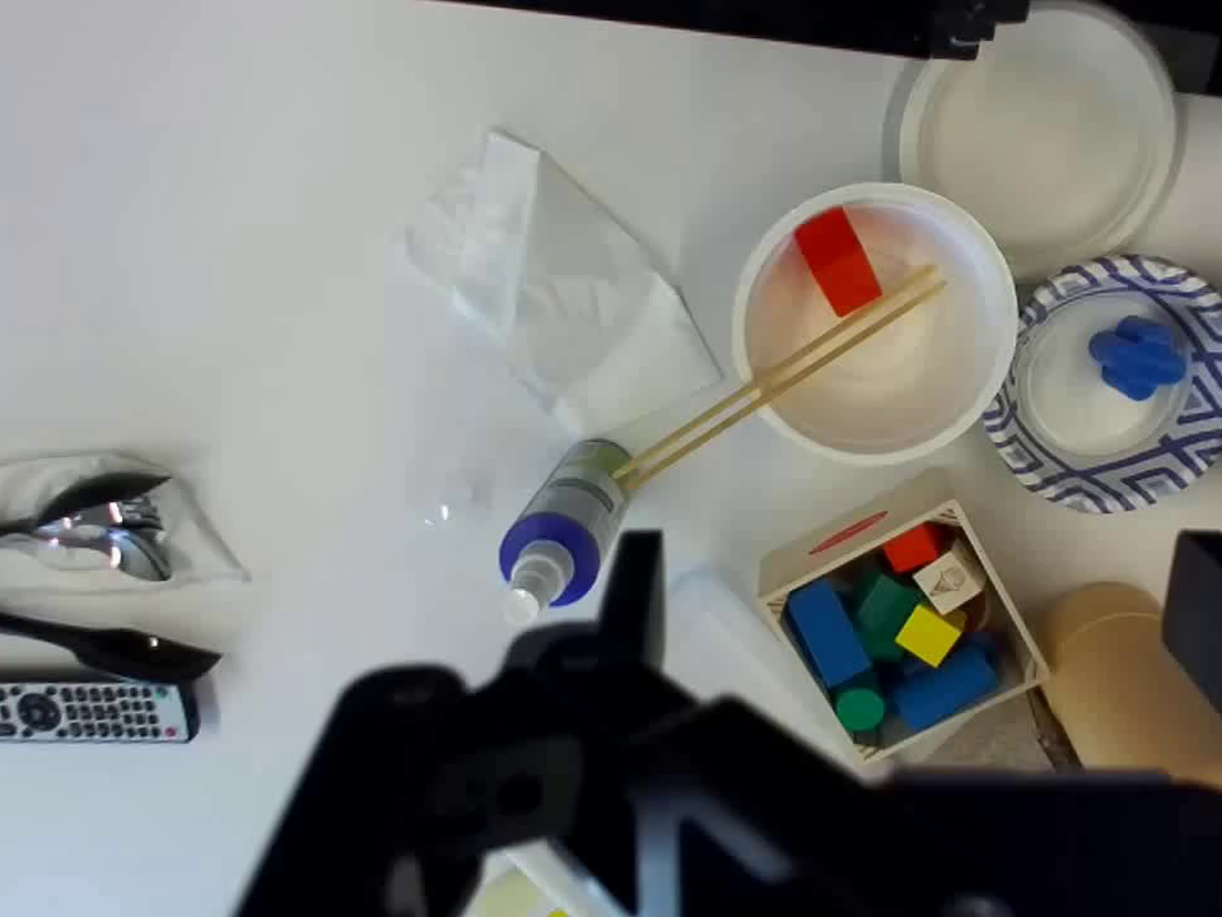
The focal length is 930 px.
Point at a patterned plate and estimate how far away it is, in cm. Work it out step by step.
Location: (1113, 482)
Endpoints: (1078, 509), (1167, 261)
Size in the image = sqrt((1167 - 1078)^2 + (509 - 261)^2) = 263 px
True size: about 15.0 cm
Distance from the camera = focal length * true size / size in the image = 930 * 15.0 / 263 = 53.0 cm
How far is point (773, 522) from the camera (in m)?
0.611
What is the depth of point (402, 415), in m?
0.600
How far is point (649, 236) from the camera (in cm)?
55.8
